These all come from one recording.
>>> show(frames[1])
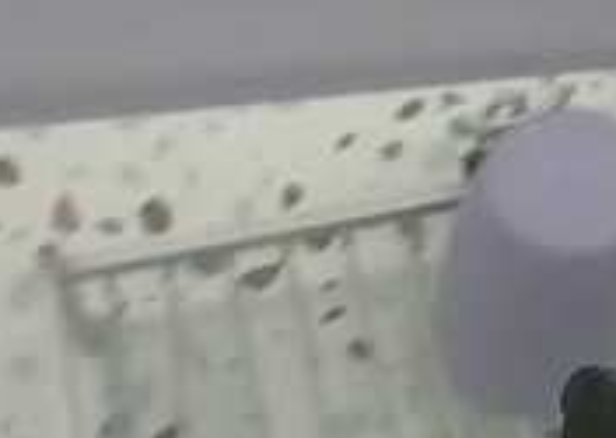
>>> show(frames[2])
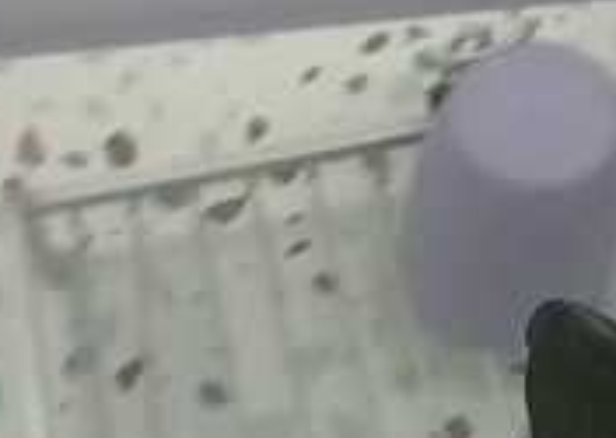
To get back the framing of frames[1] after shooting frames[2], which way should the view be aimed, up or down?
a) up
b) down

a) up

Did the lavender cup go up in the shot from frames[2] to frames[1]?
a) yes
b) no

b) no

